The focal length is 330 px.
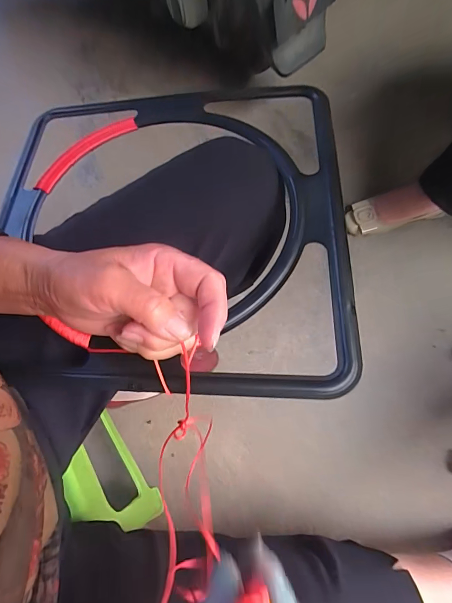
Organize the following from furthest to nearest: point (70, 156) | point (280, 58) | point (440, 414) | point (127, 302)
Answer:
point (280, 58), point (440, 414), point (70, 156), point (127, 302)

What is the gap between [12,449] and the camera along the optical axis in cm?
21.1

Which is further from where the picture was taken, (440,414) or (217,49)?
(217,49)

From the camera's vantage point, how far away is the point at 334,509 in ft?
1.95

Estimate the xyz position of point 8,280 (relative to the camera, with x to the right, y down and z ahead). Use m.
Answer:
(-0.160, -0.013, 0.227)

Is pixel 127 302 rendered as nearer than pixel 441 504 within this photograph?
Yes

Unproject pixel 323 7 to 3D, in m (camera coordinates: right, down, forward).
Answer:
(0.174, -0.549, 0.700)

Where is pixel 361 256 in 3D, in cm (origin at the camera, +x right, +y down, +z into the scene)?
(29.9, -9.2, 81.6)

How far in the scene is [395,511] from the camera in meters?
0.61

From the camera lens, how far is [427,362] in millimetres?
740

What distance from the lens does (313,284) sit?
0.79 meters

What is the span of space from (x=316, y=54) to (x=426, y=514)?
0.95 meters

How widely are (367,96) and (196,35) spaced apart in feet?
1.59

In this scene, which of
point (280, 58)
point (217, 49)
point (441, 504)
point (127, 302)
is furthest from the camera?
point (217, 49)

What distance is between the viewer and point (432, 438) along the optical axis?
684mm

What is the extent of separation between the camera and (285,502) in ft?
1.99

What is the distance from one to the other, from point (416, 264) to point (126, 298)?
79.7 centimetres

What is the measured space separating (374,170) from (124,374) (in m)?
0.91

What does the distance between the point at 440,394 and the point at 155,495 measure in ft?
1.96

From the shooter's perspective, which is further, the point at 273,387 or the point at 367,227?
the point at 367,227

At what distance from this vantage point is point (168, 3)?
860 mm

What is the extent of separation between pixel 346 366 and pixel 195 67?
102.9 cm

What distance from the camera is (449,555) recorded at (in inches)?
21.62
